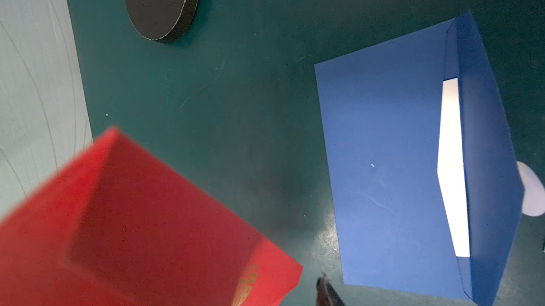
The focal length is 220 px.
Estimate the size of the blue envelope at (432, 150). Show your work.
Real span ≈ 21.8 cm
Endpoints: (416, 31), (452, 298)
Apparent span = √((452 - 416)² + (298 - 31)²) = 269 px
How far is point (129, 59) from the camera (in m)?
0.340
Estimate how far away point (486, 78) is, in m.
0.149
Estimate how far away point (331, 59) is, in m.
0.208
